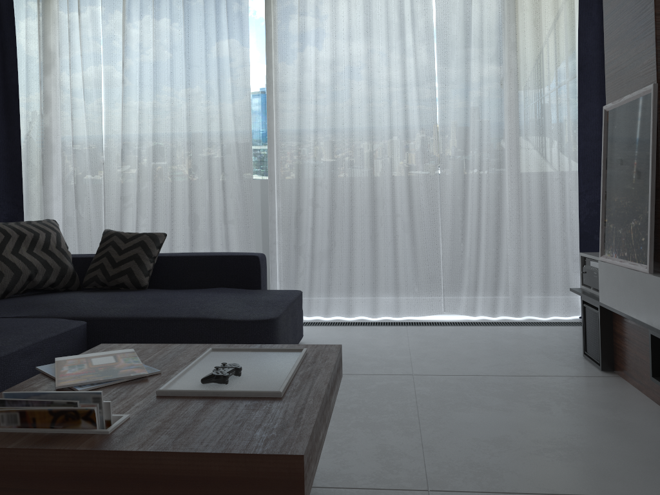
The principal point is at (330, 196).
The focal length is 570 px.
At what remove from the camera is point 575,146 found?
12.3ft

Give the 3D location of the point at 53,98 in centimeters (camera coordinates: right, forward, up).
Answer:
(-205, 422, 72)

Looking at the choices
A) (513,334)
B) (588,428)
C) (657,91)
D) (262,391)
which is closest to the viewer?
(262,391)

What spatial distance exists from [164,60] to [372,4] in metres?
1.55

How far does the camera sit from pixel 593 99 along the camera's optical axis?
3737mm

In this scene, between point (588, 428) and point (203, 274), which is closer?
point (588, 428)

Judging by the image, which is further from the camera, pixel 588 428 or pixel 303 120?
pixel 303 120

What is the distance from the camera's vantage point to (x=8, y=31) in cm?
417

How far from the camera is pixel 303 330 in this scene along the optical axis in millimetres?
3267

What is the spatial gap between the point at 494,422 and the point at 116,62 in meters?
3.51

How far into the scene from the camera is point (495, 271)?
378cm

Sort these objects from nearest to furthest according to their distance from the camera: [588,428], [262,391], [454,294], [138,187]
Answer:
[262,391]
[588,428]
[454,294]
[138,187]

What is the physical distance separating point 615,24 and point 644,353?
1.39m

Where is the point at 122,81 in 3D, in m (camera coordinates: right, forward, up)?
(-1.48, 4.08, 0.83)

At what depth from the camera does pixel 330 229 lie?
389cm

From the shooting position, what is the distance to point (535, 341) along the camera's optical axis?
10.4ft

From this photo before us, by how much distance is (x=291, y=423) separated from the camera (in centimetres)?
116

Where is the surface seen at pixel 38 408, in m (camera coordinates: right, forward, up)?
(-0.59, 1.16, -0.43)

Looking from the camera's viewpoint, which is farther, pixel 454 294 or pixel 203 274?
pixel 454 294

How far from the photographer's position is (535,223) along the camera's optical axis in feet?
12.4

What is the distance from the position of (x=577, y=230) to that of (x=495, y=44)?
1.35 meters

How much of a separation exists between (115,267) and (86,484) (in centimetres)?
235

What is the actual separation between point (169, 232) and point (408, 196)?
172 cm
